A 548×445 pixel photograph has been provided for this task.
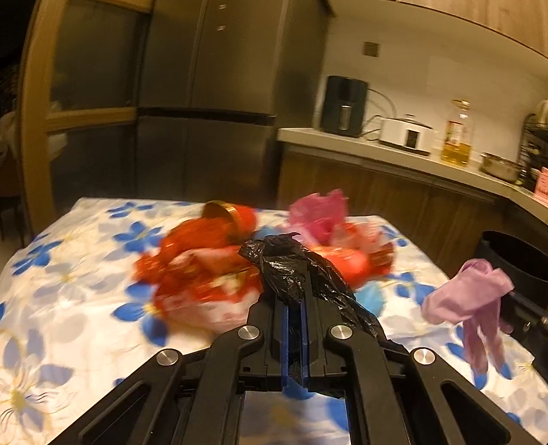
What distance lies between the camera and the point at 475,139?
1.136 meters

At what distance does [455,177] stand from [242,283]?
918 millimetres

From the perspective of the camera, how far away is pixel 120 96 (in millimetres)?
1075

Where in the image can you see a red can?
(231, 213)

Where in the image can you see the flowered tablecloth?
(51, 314)

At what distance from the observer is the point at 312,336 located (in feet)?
0.255

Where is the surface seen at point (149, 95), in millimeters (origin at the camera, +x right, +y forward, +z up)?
(-585, 1028, 578)

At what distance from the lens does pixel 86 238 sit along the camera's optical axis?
35.2cm

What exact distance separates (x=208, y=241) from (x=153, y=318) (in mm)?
102

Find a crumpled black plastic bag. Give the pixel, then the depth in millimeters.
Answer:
[296,266], 120 millimeters

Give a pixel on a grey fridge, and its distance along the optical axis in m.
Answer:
(219, 65), 0.864 m

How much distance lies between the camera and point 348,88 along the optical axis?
1129mm

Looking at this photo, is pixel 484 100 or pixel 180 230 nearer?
pixel 180 230

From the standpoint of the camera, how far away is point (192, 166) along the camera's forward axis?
3.465 feet

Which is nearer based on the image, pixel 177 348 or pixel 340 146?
pixel 177 348

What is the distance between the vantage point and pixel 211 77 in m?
0.892

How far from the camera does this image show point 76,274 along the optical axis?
268mm

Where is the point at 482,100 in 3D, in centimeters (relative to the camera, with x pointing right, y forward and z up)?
(117.0, 104.3, 69.4)

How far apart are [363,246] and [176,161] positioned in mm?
967

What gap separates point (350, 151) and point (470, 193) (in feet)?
1.660

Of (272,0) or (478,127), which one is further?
(478,127)
